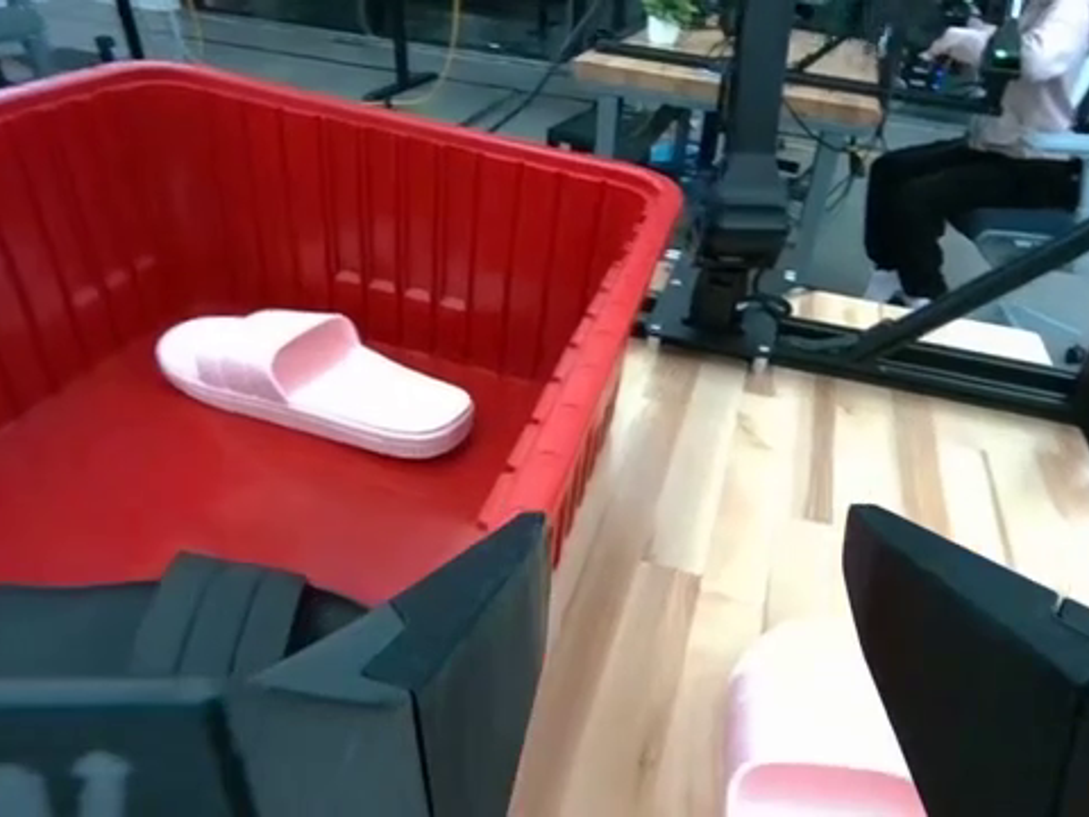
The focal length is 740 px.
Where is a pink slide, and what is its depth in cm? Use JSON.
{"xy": [277, 364], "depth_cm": 53.4}
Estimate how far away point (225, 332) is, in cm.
55.9
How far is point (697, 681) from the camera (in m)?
0.437
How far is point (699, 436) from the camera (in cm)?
63.3
